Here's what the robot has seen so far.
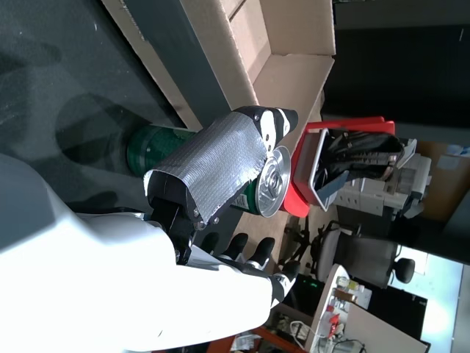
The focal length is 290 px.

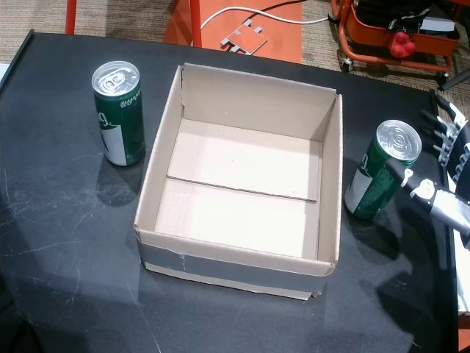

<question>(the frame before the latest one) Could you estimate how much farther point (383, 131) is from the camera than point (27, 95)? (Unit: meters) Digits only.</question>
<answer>1.13</answer>
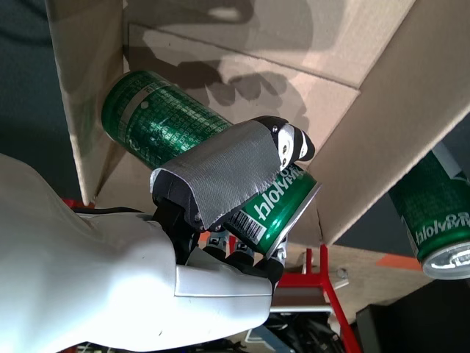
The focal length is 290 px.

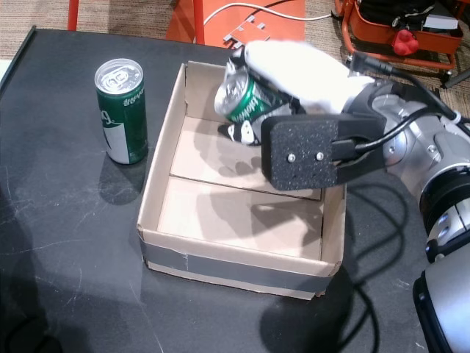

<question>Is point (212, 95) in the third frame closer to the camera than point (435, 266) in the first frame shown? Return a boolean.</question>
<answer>true</answer>
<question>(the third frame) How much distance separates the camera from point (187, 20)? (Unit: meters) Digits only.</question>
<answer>0.20</answer>
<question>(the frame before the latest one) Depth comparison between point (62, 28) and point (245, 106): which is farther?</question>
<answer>point (245, 106)</answer>
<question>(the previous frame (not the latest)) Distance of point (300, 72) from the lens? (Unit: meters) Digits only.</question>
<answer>0.22</answer>
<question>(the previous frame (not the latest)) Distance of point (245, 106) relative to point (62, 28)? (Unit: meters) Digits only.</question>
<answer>0.15</answer>
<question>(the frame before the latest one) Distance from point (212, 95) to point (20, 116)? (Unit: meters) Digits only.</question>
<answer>0.18</answer>
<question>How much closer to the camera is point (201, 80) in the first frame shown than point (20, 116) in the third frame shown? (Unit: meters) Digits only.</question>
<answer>0.04</answer>
